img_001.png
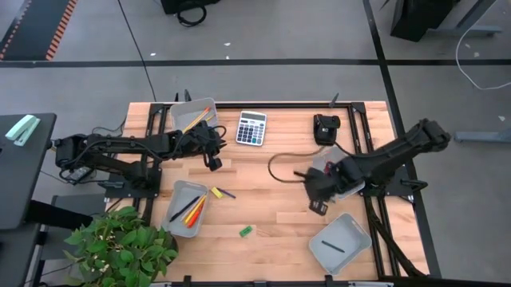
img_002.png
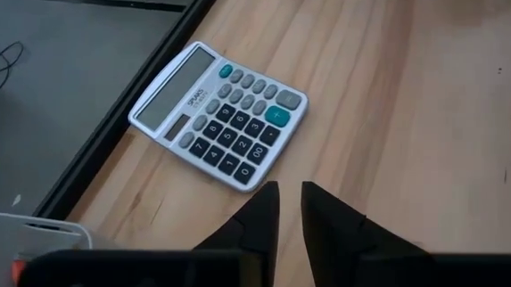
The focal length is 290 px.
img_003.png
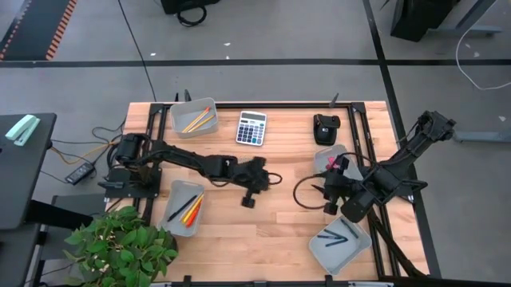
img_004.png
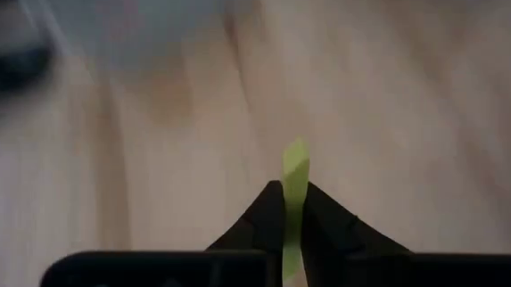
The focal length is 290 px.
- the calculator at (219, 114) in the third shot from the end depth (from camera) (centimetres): 28.7
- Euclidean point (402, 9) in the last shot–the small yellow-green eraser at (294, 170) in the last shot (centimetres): 20.3
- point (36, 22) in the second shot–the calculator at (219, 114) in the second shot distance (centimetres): 291.6
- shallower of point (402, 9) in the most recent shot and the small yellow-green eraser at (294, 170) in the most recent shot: small yellow-green eraser at (294, 170) in the most recent shot
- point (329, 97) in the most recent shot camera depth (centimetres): 21.4
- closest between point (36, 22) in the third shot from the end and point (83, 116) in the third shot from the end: point (83, 116) in the third shot from the end
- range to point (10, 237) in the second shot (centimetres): 24.7
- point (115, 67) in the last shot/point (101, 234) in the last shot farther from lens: point (115, 67) in the last shot
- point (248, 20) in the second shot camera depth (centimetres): 39.1
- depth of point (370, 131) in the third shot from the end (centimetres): 26.5
